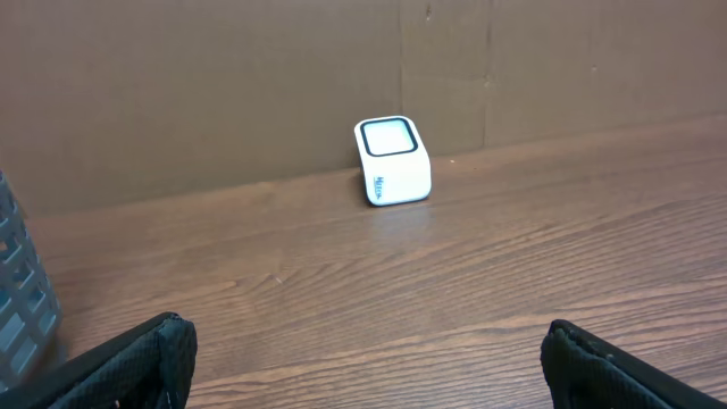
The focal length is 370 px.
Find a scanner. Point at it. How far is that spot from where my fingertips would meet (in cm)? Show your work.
Where the fingertips would meet: pixel (360, 336), depth ≈ 9.5 cm
Scanner: pixel (394, 160), depth ≈ 49.0 cm
Ahead = object depth - fingertip depth = 49.0 - 9.5 = 39.5 cm
Right of the fingertips ≈ 4.1 cm
Down from the fingertips ≈ -9.4 cm
Total distance = √(ahead² + right² + down²) = √(39.5² + 4.1² + (-9.4)²) = 40.8 cm
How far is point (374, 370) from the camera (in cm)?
28.5
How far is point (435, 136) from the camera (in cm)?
64.4
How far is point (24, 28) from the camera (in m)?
0.50
